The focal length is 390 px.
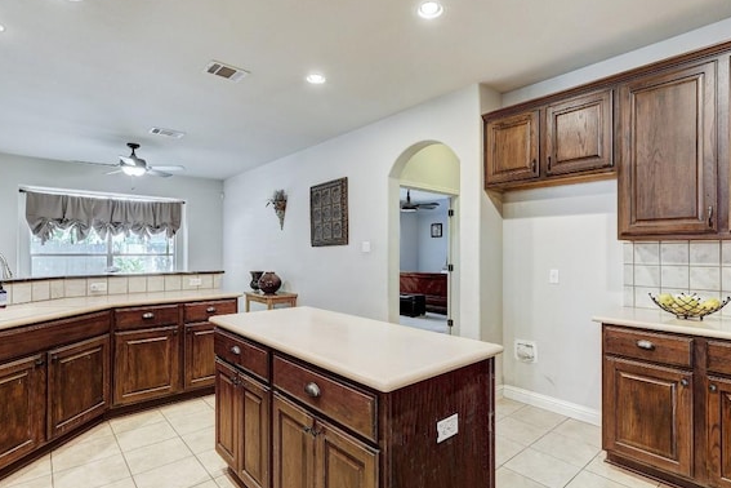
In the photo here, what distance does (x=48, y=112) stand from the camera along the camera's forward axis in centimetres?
401

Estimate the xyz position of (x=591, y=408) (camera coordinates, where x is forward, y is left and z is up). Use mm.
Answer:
(2904, -1722, -1255)

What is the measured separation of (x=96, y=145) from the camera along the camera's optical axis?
516cm

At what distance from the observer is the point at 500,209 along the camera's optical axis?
11.3 feet

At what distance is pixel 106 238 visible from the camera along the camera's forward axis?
646 cm

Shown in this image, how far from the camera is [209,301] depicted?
3467mm

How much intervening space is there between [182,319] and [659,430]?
3.41 metres

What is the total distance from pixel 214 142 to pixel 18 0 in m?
2.85

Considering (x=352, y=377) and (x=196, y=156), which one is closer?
(x=352, y=377)

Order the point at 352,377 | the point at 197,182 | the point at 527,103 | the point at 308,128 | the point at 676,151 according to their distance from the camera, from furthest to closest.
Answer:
the point at 197,182 → the point at 308,128 → the point at 527,103 → the point at 676,151 → the point at 352,377

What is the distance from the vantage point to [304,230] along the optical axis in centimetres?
533

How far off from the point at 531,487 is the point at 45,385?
2992 millimetres

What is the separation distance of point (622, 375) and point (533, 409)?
114 centimetres

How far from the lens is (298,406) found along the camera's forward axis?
1569 mm

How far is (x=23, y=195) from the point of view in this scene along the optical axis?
18.9 feet

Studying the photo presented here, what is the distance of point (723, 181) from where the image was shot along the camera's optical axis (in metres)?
2.08

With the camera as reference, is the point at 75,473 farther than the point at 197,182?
No

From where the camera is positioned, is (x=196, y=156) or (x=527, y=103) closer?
(x=527, y=103)

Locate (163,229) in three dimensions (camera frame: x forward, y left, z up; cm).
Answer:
(686, 345, 24)

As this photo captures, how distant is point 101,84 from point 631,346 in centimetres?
430

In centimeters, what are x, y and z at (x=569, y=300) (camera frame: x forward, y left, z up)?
(306, -162, -45)

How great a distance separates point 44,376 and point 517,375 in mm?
3466

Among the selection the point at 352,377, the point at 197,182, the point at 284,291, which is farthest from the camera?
the point at 197,182
